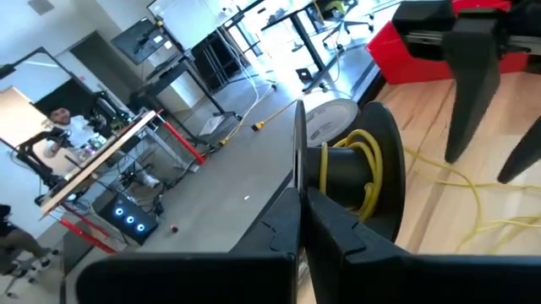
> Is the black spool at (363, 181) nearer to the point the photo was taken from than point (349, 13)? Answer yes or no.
yes
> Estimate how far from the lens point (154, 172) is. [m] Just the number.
3.480
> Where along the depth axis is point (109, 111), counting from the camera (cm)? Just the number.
294.3
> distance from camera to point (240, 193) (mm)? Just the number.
2213
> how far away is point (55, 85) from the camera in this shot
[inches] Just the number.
117.3
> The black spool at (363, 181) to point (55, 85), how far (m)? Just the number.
3.835
